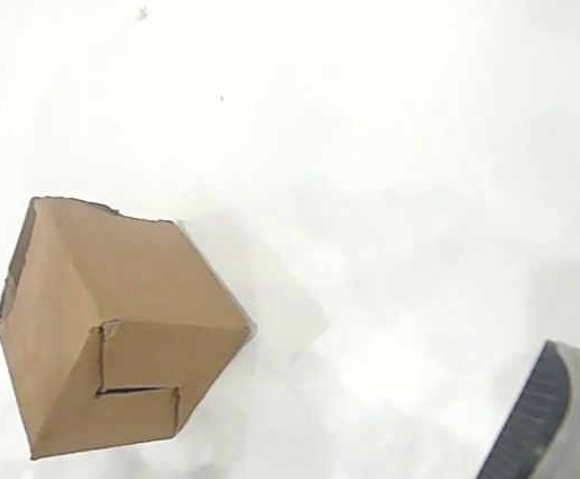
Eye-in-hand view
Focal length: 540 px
Prompt: Let me know the depth of the point at (15, 184).
Response: about 43.5 centimetres

Prompt: What's the depth to the point at (117, 234)?
Response: about 23.8 centimetres

Prompt: Give an estimate of the distance between the point at (117, 234) and the point at (181, 365).
Response: about 6.5 centimetres

Prompt: Depth of the point at (9, 475) from the viewer?
Response: about 37.0 centimetres

Prompt: Let me know the depth of the point at (181, 365).
Response: about 22.5 centimetres

Prompt: Distance of the point at (95, 268) from camera < 31 centimetres? (yes/no)
Response: yes

Prompt: I'd like the distance from the camera to the point at (312, 151).
Response: about 24.7 centimetres

Prompt: What depth would a depth sensor at the camera report for the point at (287, 467)?
Response: about 22.0 centimetres

